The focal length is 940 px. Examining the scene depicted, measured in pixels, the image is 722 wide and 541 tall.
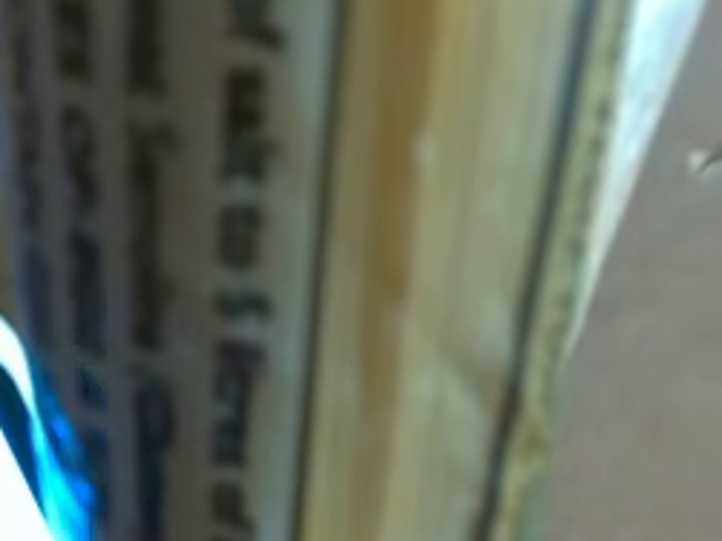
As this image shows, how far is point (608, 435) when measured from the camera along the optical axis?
24.0cm

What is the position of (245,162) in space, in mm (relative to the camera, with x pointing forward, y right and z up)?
(57, -7, 7)

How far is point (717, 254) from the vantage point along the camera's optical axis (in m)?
0.223

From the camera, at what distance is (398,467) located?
0.069 meters

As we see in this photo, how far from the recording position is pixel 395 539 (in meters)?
0.072

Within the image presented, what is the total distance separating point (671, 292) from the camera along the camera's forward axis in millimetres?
226

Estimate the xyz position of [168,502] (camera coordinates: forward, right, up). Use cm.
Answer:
(6.7, -1.4, -1.6)

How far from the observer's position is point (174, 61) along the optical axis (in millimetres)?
54

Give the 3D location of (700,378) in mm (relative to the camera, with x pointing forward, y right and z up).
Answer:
(233, 80, -25)

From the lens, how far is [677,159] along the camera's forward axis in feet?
0.707

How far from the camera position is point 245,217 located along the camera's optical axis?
58mm

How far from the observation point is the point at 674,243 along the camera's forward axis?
22.2cm
